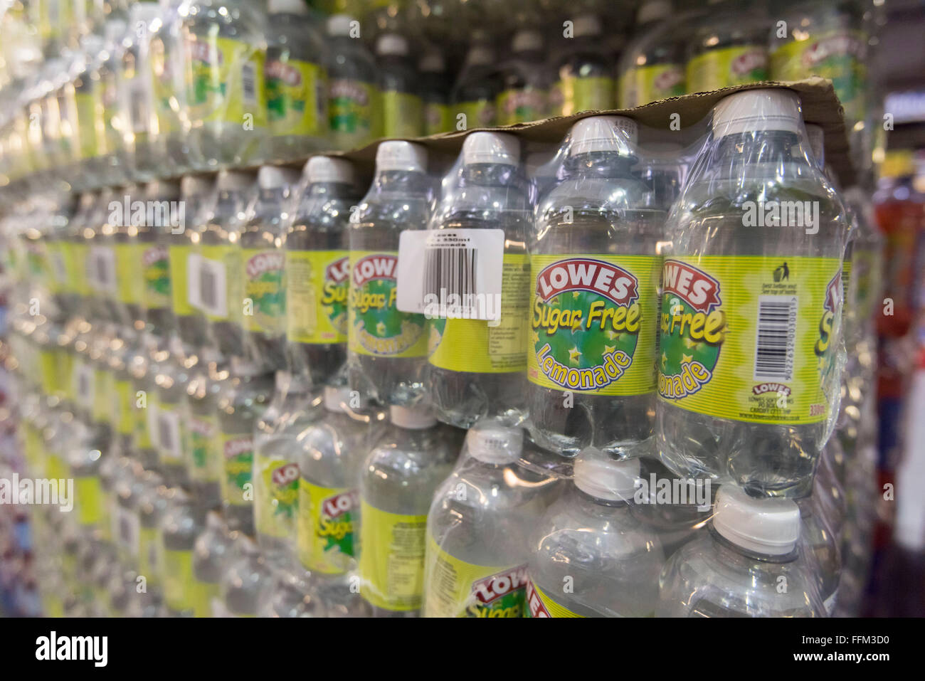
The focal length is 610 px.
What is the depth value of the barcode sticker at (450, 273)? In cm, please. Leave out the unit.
28.1

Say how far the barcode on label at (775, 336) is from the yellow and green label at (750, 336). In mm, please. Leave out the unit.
8

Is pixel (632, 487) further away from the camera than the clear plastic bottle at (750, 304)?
Yes

